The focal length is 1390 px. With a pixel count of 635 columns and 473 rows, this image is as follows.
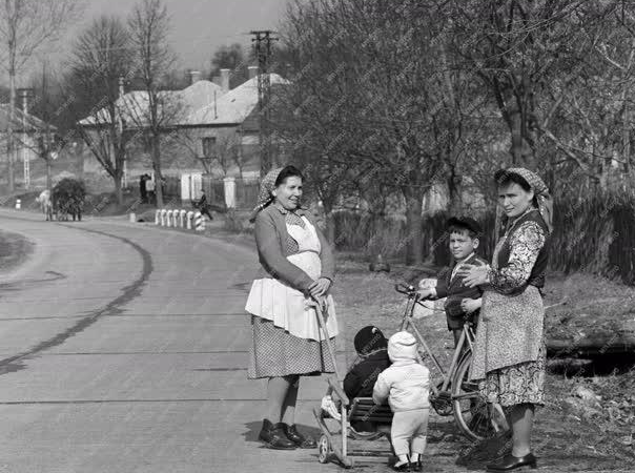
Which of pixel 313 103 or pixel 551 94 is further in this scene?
pixel 313 103

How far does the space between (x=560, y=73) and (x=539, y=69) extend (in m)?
1.70

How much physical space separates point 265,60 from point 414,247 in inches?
991

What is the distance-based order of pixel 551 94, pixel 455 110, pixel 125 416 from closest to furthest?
1. pixel 125 416
2. pixel 551 94
3. pixel 455 110

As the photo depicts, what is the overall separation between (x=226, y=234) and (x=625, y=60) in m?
28.2

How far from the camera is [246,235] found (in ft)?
164

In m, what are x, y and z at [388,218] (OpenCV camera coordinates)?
(2.11, -0.55, 41.25)

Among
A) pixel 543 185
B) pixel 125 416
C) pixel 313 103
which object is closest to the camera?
pixel 543 185

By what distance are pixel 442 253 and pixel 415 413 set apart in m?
25.3

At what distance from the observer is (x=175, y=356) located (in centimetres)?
1448

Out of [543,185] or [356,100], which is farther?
[356,100]

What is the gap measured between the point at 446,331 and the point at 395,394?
27.9 feet

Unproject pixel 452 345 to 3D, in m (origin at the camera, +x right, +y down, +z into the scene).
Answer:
(1.45, 1.17, 14.89)

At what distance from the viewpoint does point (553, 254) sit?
86.9 ft

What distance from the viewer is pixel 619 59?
81.8 feet

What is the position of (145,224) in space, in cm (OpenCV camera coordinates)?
(-777, -55, 6272)

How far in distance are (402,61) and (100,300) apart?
9102mm

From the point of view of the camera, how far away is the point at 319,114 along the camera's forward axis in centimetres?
3279

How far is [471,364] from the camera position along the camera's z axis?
862 cm

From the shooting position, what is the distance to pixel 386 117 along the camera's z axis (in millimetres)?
29305

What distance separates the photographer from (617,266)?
2348 cm

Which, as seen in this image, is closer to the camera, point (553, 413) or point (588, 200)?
point (553, 413)

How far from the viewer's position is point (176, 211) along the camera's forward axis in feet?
201
